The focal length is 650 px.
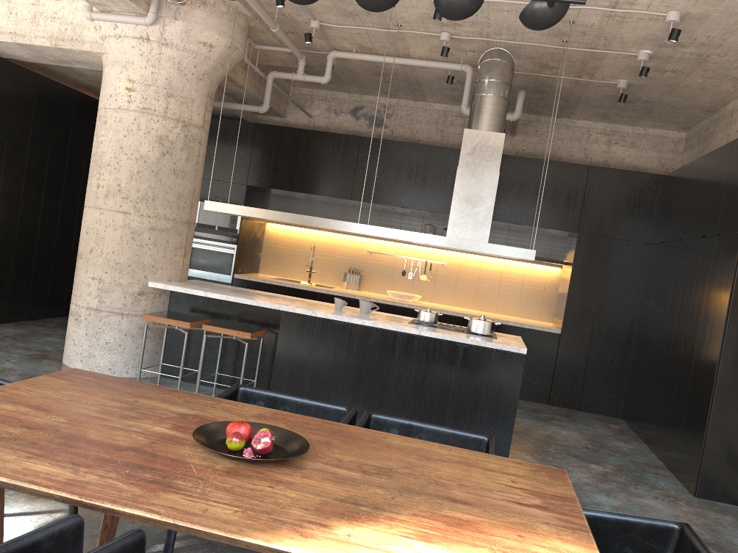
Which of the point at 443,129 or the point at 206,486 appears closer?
the point at 206,486

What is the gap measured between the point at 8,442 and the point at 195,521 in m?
0.80

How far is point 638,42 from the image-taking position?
231 inches

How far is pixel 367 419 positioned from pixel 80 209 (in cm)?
704

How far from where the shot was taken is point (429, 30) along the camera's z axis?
21.1ft

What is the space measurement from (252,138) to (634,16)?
5.10 meters

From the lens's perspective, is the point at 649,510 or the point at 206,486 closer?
the point at 206,486

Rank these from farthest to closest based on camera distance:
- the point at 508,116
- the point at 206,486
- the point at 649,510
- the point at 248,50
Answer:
the point at 248,50, the point at 508,116, the point at 649,510, the point at 206,486

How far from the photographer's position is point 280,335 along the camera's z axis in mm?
5887

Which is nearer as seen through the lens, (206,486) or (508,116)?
(206,486)

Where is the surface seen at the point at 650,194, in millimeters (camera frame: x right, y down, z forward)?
(3408, -989, 7913)

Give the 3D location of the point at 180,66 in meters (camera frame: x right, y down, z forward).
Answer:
(-1.78, -1.98, 6.13)

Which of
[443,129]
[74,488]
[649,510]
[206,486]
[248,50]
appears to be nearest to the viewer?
[74,488]

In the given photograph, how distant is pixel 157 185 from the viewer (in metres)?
6.17

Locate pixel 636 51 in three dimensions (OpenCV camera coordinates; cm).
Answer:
(251, -211, 612)

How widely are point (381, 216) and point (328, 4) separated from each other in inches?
150

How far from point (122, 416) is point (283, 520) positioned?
3.43 ft

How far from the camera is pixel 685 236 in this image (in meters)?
6.68

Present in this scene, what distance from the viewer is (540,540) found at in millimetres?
2045

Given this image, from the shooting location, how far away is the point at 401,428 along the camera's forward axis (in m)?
3.35

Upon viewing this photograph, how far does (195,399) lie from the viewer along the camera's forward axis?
302 centimetres

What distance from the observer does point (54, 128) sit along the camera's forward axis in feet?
26.7

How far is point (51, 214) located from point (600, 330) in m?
7.08
